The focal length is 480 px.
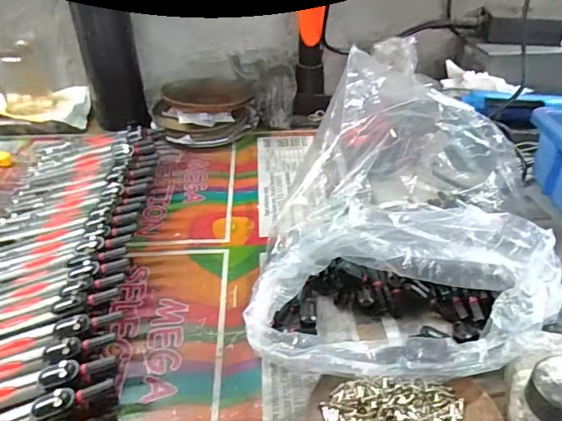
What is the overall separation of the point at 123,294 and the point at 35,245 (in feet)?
0.267

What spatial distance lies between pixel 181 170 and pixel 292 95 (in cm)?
18.3

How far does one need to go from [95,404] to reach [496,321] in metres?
0.261

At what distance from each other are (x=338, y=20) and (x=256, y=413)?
51.2cm

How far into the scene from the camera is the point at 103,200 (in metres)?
0.428

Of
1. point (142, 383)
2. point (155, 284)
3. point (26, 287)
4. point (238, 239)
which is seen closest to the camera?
point (142, 383)

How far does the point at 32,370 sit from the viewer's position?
28.7 cm

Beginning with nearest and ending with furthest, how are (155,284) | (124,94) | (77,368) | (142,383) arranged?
(77,368) → (142,383) → (155,284) → (124,94)

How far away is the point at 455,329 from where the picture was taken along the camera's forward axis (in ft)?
1.107

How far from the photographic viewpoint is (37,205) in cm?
44.3

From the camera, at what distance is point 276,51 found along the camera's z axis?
25.86 inches

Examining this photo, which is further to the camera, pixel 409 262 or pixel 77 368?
pixel 409 262

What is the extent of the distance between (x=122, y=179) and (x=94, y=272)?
12.6cm

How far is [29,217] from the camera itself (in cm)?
42.8

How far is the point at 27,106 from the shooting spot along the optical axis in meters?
0.627

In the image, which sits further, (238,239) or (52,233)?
(238,239)

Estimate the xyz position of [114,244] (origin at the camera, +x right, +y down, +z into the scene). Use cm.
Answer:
(-12.8, 2.6, 37.8)

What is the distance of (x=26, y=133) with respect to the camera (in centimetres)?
61.7

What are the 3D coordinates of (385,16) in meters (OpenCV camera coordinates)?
(0.141, -0.260, 0.635)

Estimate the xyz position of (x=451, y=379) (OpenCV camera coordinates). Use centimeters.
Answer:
(10.9, 10.8, 30.0)

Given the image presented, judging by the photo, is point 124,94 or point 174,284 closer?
point 174,284

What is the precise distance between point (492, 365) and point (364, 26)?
0.487m

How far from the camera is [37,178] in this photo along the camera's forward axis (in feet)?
1.608
